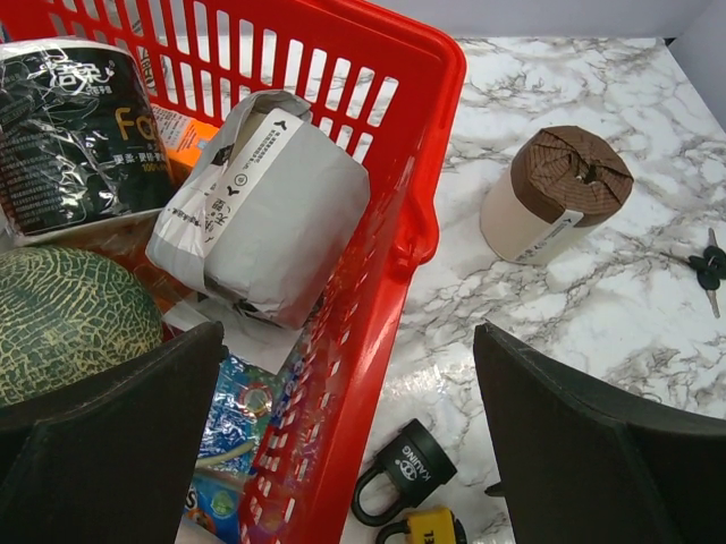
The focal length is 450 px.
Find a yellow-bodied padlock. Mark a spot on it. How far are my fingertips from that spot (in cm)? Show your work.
Where the fingertips would meet: at (347, 333), depth ≈ 14.9 cm
Yellow-bodied padlock: at (435, 526), depth ≈ 34.7 cm
Ahead = object depth - fingertip depth = 34.7 - 14.9 = 19.8 cm
Right of the fingertips ≈ 6.1 cm
Down from the fingertips ≈ 17.8 cm
Distance = √(ahead² + right² + down²) = √(19.8² + 6.1² + 17.8²) = 27.3 cm
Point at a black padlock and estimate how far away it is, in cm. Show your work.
Location: (414, 461)
Edge pixels: (359, 520), (436, 443)
Size in pixels = √((436 - 359)² + (520 - 443)²) = 109 px
Physical size ≈ 8.7 cm
Distance = focal length × physical size / size in pixels = 450 × 8.7 / 109 = 35.9 cm
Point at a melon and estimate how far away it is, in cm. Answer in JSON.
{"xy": [79, 316], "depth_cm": 23.2}
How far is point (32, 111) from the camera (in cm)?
23.7
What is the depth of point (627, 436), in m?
0.062
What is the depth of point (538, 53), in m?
0.665
